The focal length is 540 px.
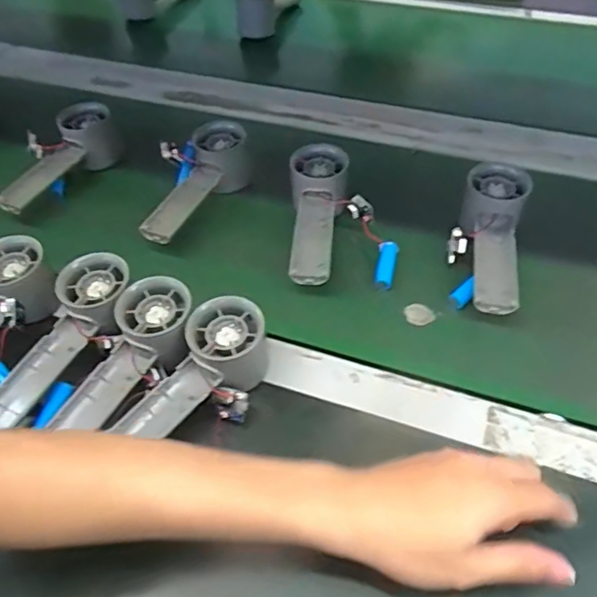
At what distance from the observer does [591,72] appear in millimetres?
922

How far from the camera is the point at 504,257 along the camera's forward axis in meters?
0.47

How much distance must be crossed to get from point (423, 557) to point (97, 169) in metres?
0.52

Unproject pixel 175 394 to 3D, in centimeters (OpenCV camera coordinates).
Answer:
(-9.0, 7.1, 39.9)

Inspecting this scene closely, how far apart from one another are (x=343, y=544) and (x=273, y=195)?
37.7 centimetres

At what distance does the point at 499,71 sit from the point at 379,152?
48.3 centimetres

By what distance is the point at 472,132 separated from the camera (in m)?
0.65

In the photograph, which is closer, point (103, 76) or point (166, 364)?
point (166, 364)

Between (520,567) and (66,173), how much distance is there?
21.67 inches

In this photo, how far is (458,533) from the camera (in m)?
0.29

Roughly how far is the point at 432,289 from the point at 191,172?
26.7 cm

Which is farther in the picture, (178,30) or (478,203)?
(178,30)

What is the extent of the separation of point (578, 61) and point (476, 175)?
1.878 ft

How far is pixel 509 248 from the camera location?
48.3cm

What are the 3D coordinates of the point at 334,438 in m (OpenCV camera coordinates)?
(0.027, 0.108, 0.415)

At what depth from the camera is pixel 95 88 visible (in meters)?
0.73

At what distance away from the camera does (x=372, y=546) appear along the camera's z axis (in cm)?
29.6

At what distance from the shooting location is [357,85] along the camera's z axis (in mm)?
799

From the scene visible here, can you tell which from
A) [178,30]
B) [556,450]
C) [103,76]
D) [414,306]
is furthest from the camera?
[178,30]

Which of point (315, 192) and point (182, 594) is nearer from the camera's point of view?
point (182, 594)

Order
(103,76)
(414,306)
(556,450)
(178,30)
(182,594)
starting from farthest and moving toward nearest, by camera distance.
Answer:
(178,30)
(103,76)
(414,306)
(556,450)
(182,594)

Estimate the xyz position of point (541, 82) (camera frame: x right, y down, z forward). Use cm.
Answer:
(42.9, -38.2, 95.7)

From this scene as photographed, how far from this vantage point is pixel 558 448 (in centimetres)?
38.5
